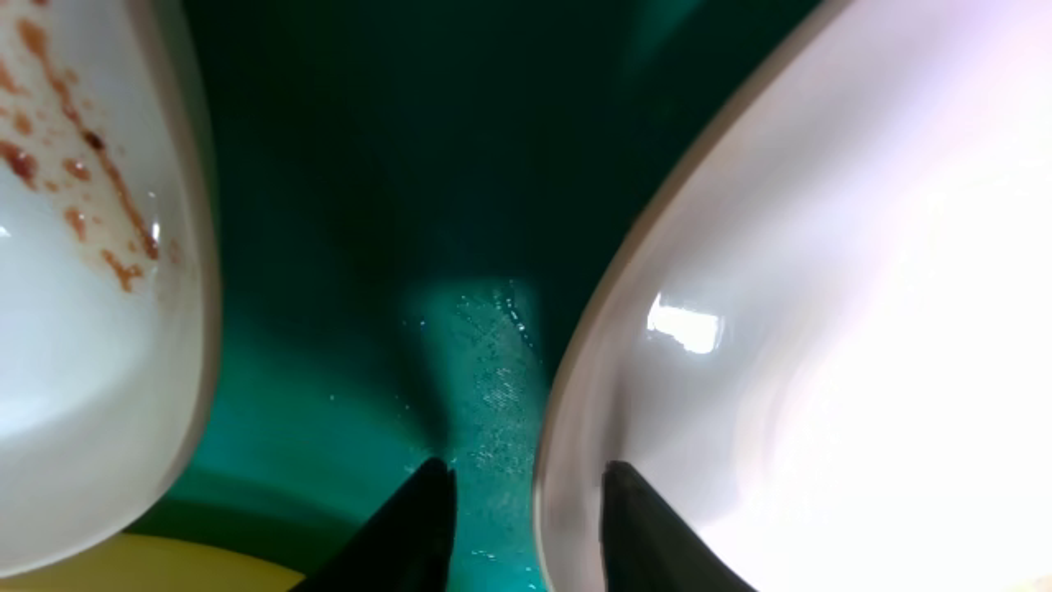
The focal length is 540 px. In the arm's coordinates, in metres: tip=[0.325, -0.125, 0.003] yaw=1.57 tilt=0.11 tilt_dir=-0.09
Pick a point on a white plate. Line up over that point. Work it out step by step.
White plate: at (822, 296)
Going straight down, the gripper lands at: (524, 453)
Error right in the image ~ 0.045 m
Error up in the image ~ 0.038 m
Image right, in the arm's axes = (cos(yaw), sin(yaw)) = (cos(1.57), sin(1.57)) = (0.001, 1.000)
Image up, in the arm's axes = (-sin(yaw), cos(yaw)) = (-1.000, 0.001)
Move = error right * image right + error up * image up = 0.045 * (0.001, 1.000) + 0.038 * (-1.000, 0.001) = (-0.038, 0.045) m
Target = tip + move = (0.325, -0.125) + (-0.038, 0.045) = (0.287, -0.080) m
Length of the move = sqrt((-0.038)**2 + 0.045**2) = 0.059 m
Lined up to begin with (within 0.02 m)? 0.059 >= 0.02, so no
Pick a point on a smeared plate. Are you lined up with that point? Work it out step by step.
Smeared plate: at (83, 247)
Going straight down, the gripper lands at: (524, 453)
Error right in the image ~ -0.060 m
Error up in the image ~ 0.047 m
Image right, in the arm's axes = (cos(yaw), sin(yaw)) = (cos(1.57), sin(1.57)) = (0.001, 1.000)
Image up, in the arm's axes = (-sin(yaw), cos(yaw)) = (-1.000, 0.001)
Move = error right * image right + error up * image up = -0.060 * (0.001, 1.000) + 0.047 * (-1.000, 0.001) = (-0.047, -0.060) m
Target = tip + move = (0.325, -0.125) + (-0.047, -0.060) = (0.278, -0.185) m
Length of the move = sqrt((-0.047)**2 + (-0.060)**2) = 0.076 m
Lined up (within 0.02 m)? 0.076 >= 0.02, so no
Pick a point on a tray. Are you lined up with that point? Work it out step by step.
Tray: at (411, 196)
Going straight down, the gripper lands at: (524, 453)
Error right in the image ~ -0.016 m
Error up in the image ~ 0.052 m
Image right, in the arm's axes = (cos(yaw), sin(yaw)) = (cos(1.57), sin(1.57)) = (0.001, 1.000)
Image up, in the arm's axes = (-sin(yaw), cos(yaw)) = (-1.000, 0.001)
Move = error right * image right + error up * image up = -0.016 * (0.001, 1.000) + 0.052 * (-1.000, 0.001) = (-0.052, -0.016) m
Target = tip + move = (0.325, -0.125) + (-0.052, -0.016) = (0.273, -0.141) m
Length of the move = sqrt((-0.052)**2 + (-0.016)**2) = 0.054 m
Lined up (within 0.02 m)? 0.054 >= 0.02, so no
